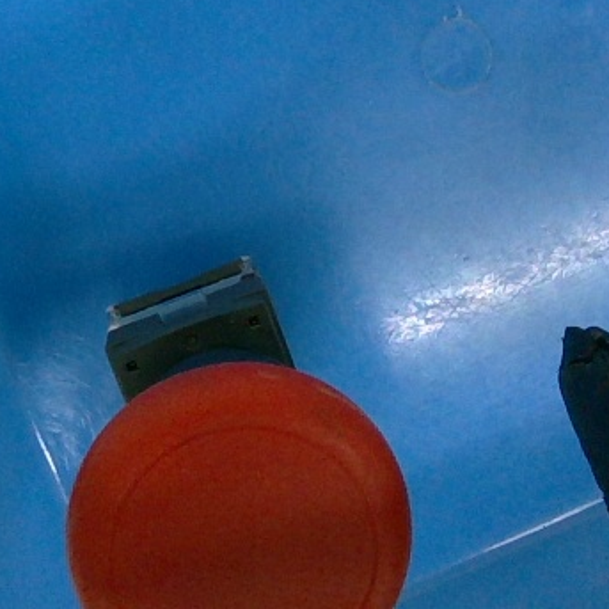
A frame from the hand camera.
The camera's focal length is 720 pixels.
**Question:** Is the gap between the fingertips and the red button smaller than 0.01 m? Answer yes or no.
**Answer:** no

